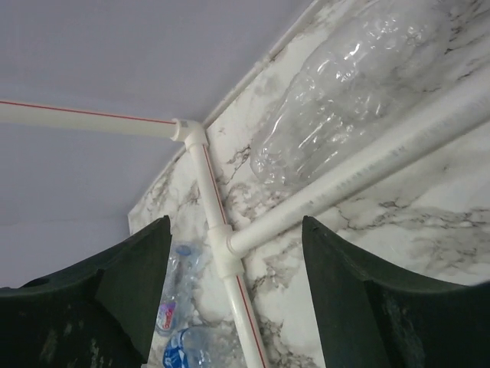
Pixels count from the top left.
nearest to the jaws — the blue label at 174,356 or the bottle at 373,67? That's the bottle.
